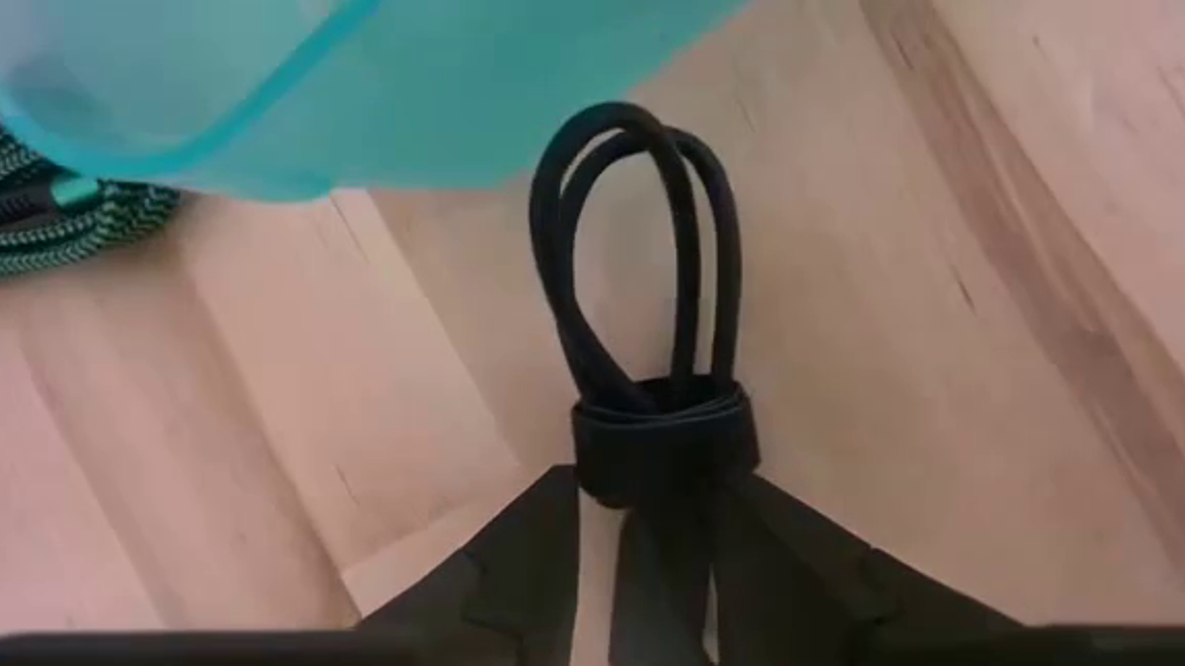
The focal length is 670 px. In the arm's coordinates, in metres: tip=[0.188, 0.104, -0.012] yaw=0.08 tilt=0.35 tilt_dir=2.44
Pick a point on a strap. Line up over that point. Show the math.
Strap: pixel (660, 439)
Where the gripper would land: (653, 490)
Offset right in the picture ~ 0.002 m
Offset up in the picture ~ 0.011 m
Picture right, in the arm's axes = (cos(yaw), sin(yaw)) = (cos(0.08), sin(0.08)) = (0.997, 0.080)
Picture up, in the arm's axes = (-sin(yaw), cos(yaw)) = (-0.080, 0.997)
Move = offset right * picture right + offset up * picture up = 0.002 * (0.997, 0.080) + 0.011 * (-0.080, 0.997) = (0.001, 0.011) m
Goal = tip + move = (0.188, 0.104) + (0.001, 0.011) = (0.189, 0.115) m
Distance to move = sqrt(0.001**2 + 0.011**2) = 0.011 m
Already lined up (within 0.02 m)? 0.011 < 0.02, so yes
